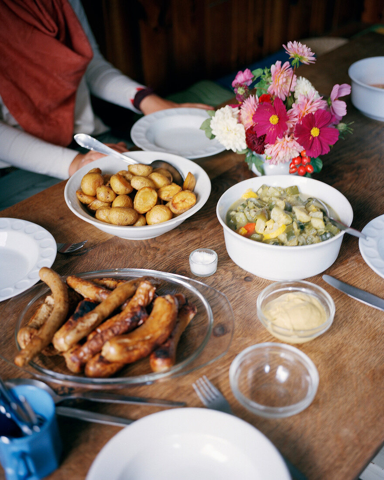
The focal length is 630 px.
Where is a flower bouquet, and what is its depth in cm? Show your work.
Location: (281, 116)
Edge pixels: (201, 126), (345, 109)
Apparent size = √((345 − 201)² + (126 − 109)²) = 145 px
Actual size ≈ 25.2 cm
Distance from the camera = focal length × actual size / apparent size = 630 × 25.2 / 145 = 109.5 cm
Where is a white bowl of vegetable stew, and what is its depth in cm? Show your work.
Location: (272, 243)
Edge pixels: (222, 227), (349, 225)
Apparent size = √((349 − 222)² + (227 − 225)²) = 127 px
Actual size ≈ 19.9 cm
Distance from the camera = focal length × actual size / apparent size = 630 × 19.9 / 127 = 98.7 cm
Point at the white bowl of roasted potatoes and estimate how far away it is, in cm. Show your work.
Location: (135, 194)
Edge pixels: (65, 197), (209, 191)
Apparent size = √((209 − 65)² + (197 − 191)²) = 144 px
Actual size ≈ 25.1 cm
Distance from the camera = focal length × actual size / apparent size = 630 × 25.1 / 144 = 109.8 cm
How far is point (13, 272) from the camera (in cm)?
104.6
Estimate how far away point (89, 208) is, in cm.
111.2
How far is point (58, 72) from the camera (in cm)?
156.7
